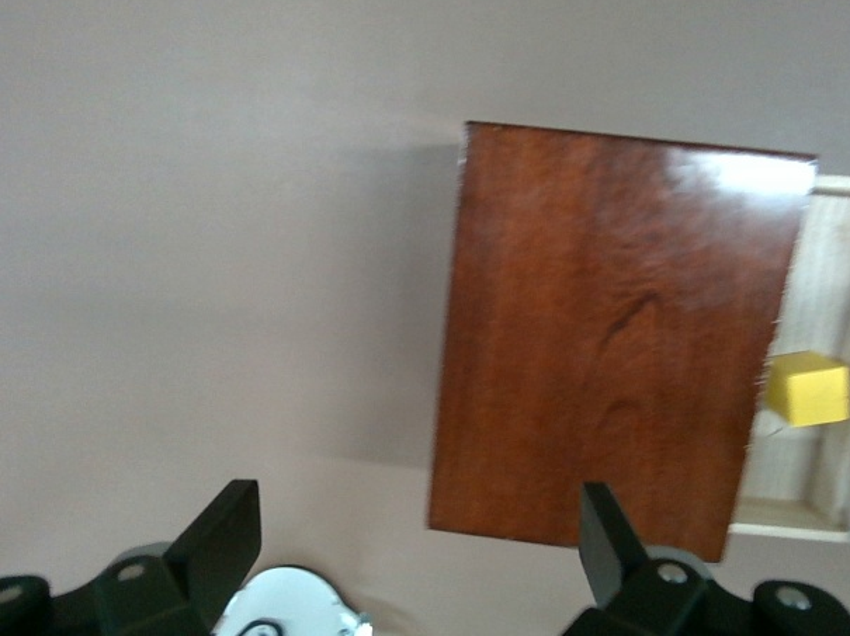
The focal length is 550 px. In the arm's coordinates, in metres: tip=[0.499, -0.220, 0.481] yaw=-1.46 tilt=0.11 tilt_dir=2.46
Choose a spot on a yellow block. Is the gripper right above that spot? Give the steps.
Yellow block: at (807, 391)
Where the gripper would land: (469, 324)
Gap right in the image ≈ 0.288 m
Gap up in the image ≈ -0.068 m
Image right, in the arm's axes = (cos(yaw), sin(yaw)) = (cos(-1.46), sin(-1.46)) = (0.111, -0.994)
Image up, in the arm's axes = (-sin(yaw), cos(yaw)) = (0.994, 0.111)
Move = gap right × image right + gap up × image up = 0.288 × (0.111, -0.994) + (-0.068) × (0.994, 0.111) = (-0.036, -0.294) m
Goal = tip + move = (0.499, -0.220) + (-0.036, -0.294) = (0.463, -0.514) m
Length of the move = √((-0.036)² + (-0.294)²) = 0.296 m
Lined up (within 0.02 m)? 0.296 ≥ 0.02, so no
